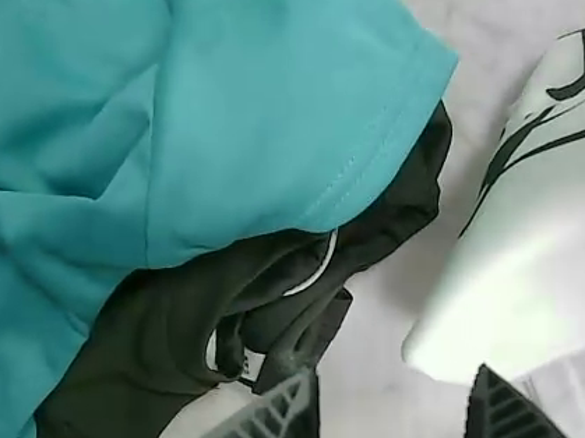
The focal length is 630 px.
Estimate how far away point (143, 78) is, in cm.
18.8
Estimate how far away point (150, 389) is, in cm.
24.8
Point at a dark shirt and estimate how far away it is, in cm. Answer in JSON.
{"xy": [228, 301], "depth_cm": 22.2}
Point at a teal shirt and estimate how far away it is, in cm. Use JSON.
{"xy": [147, 120], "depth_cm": 18.6}
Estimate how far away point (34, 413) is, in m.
0.255
